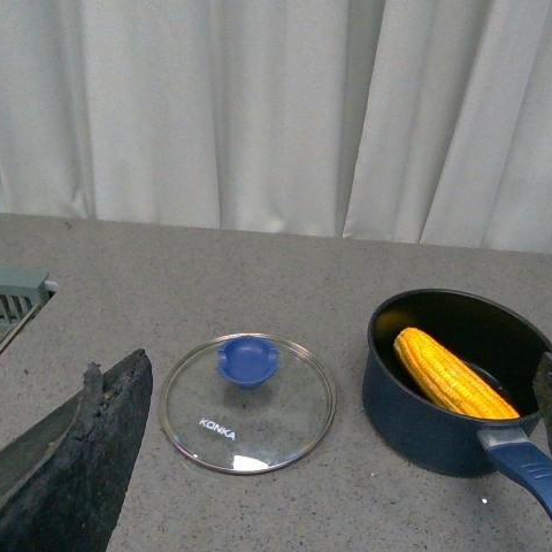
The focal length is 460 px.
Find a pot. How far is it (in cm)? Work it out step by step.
Location: (498, 344)
Opposite edges: (456, 475), (536, 329)
Size in the image = √((536 - 456)² + (475 - 329)²) = 166 px
True size ≈ 15.3 cm
Distance from the camera = focal length · true size / size in the image = 460 · 15.3 / 166 = 42.4 cm
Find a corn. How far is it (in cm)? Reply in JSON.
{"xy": [442, 376], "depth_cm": 40.4}
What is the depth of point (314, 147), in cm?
65.3
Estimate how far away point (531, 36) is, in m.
0.557
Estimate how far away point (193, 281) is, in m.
0.612
